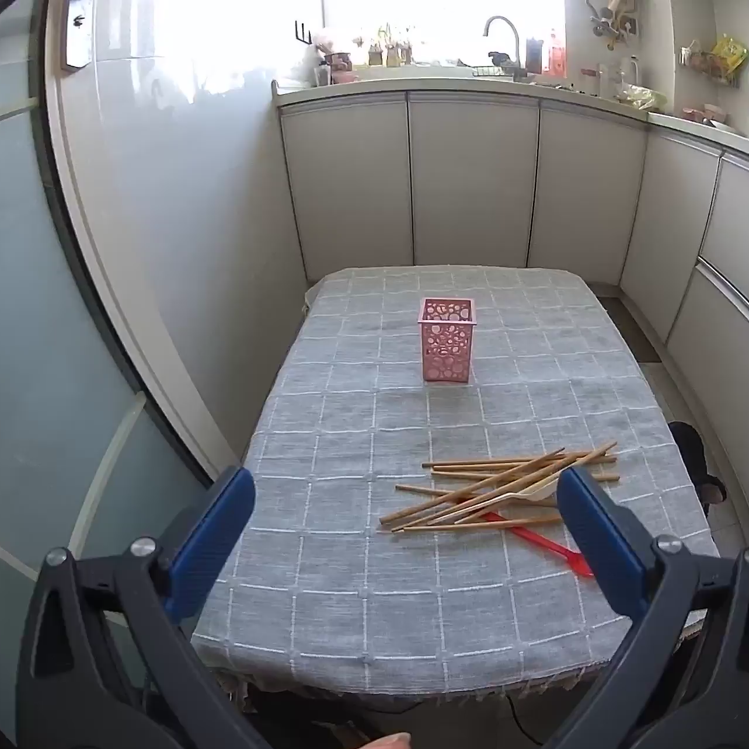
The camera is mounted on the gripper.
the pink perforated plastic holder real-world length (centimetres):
11.7
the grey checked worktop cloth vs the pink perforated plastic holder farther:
pink perforated plastic holder
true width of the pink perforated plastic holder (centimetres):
6.6
